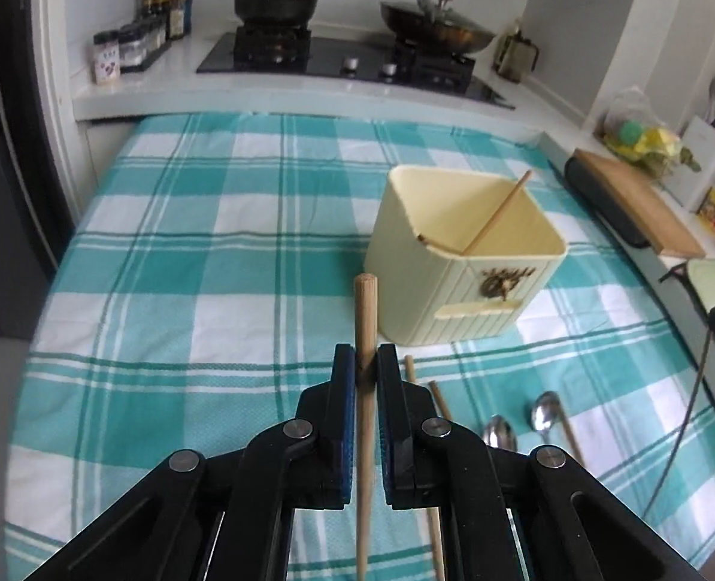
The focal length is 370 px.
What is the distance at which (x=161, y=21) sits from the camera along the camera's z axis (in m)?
0.638

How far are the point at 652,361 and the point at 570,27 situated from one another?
39.56 inches

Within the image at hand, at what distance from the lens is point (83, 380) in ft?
0.845

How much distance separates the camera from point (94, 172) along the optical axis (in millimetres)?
618

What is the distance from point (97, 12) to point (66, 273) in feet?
1.997

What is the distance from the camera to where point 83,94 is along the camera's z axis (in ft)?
1.602

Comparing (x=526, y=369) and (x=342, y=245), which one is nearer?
(x=526, y=369)

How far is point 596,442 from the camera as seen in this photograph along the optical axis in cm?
31.0

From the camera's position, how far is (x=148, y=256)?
0.363 m

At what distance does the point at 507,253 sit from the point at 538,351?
118 millimetres

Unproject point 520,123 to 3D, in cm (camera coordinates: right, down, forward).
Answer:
(37.3, -37.6, 72.4)

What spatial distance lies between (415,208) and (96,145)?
2.171 feet

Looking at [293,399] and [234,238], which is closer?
[293,399]

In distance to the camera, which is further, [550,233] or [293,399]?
[550,233]

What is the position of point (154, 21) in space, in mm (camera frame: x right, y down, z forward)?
(-482, -616, 596)

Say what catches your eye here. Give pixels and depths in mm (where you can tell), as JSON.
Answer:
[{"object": "teal checked cloth", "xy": [197, 284], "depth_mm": 353}, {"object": "wooden chopstick", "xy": [363, 494]}, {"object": "cream utensil holder", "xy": [461, 296], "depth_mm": 304}, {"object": "red-lidded pot", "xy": [278, 0], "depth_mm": 618}]

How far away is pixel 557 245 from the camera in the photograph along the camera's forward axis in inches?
12.40

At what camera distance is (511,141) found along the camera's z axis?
0.750 metres
